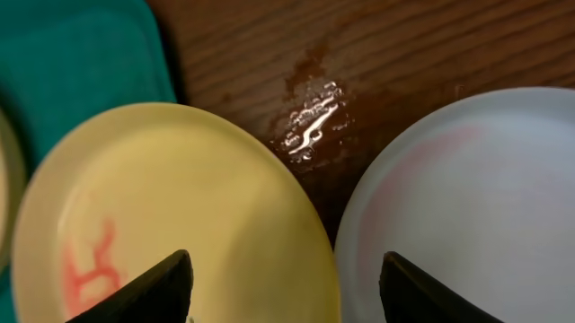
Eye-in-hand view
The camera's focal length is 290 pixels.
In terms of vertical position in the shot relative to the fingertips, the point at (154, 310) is further down.
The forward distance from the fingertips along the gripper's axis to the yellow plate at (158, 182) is 0.080 metres.
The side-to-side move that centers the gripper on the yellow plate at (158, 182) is 0.076 metres left.
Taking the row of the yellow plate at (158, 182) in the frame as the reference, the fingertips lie below it.
